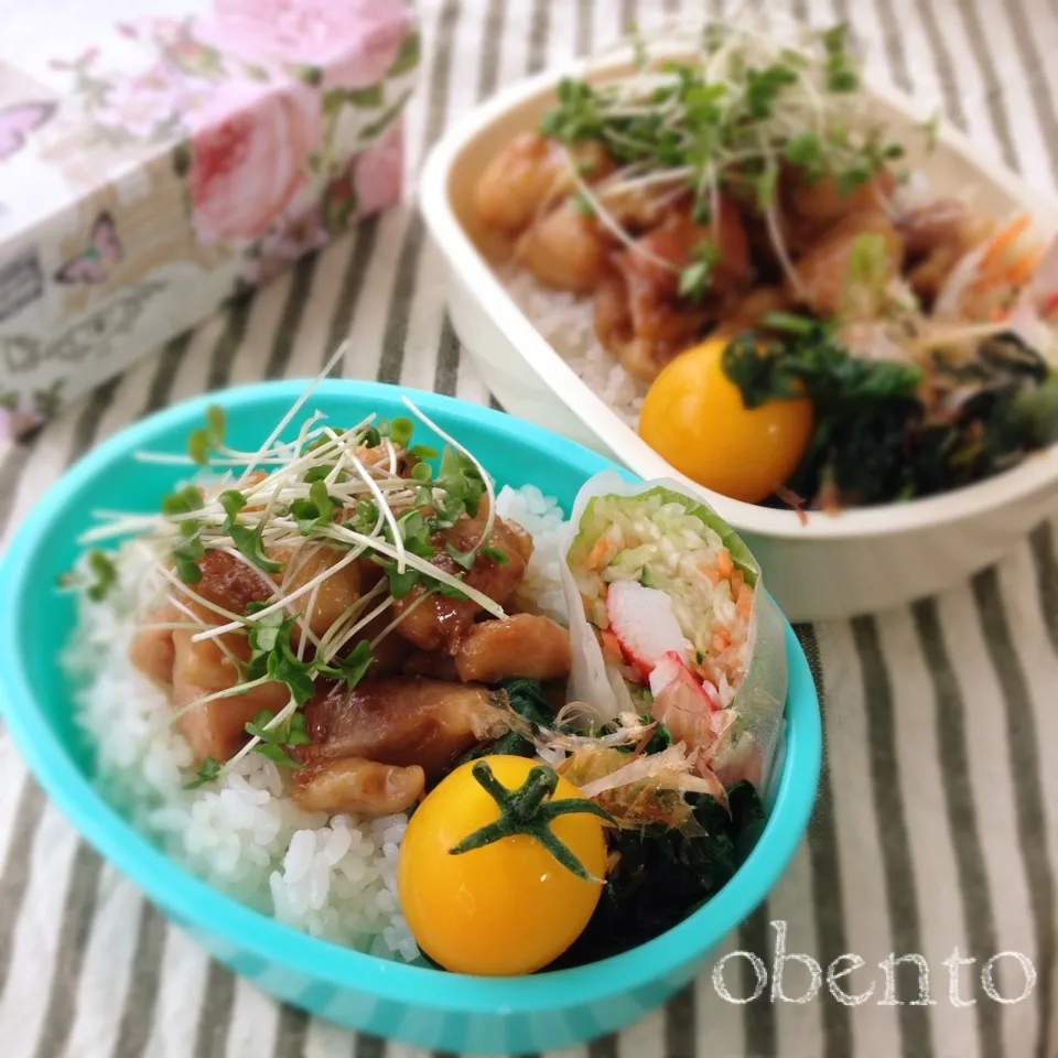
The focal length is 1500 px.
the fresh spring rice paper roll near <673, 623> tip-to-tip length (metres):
0.061
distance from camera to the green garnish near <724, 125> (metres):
0.332
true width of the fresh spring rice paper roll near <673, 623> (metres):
0.037
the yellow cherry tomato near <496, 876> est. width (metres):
0.032
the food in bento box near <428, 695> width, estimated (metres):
0.084
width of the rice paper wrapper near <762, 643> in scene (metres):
0.035
